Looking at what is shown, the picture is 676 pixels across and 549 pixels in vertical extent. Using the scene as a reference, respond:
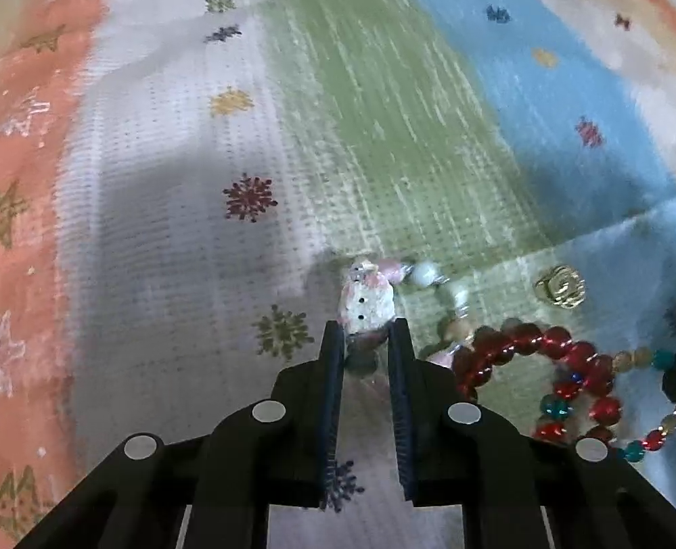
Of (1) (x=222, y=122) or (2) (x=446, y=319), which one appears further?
(1) (x=222, y=122)

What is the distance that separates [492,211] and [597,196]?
6.7cm

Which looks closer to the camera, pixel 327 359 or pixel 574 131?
pixel 327 359

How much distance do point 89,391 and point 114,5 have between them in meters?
0.262

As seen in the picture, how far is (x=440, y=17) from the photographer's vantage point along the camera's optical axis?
0.754 ft

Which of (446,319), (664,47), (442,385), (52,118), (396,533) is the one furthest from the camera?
(664,47)

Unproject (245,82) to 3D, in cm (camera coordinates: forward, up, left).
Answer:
(19.6, 9.8, 4.9)

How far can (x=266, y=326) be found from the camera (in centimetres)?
15.2

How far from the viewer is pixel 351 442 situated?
0.139 m

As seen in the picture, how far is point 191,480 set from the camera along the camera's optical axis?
71mm

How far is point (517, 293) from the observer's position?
16.4 centimetres

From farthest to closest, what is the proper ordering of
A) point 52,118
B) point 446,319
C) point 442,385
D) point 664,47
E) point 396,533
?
point 664,47 > point 52,118 > point 446,319 > point 396,533 > point 442,385

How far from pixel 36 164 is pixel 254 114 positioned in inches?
4.76

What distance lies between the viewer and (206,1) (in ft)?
0.742

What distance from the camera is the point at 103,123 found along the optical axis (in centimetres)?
18.1

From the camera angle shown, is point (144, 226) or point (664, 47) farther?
point (664, 47)

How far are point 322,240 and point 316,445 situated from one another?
0.332ft

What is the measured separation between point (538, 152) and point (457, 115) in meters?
0.047

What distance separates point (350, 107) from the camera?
0.194 metres

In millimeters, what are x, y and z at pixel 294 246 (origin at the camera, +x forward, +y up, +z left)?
(165, 11, 17)

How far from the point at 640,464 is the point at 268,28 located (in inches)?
12.01

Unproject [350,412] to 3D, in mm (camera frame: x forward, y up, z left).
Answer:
(143, -49, -4)

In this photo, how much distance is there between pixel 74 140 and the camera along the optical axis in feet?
0.576
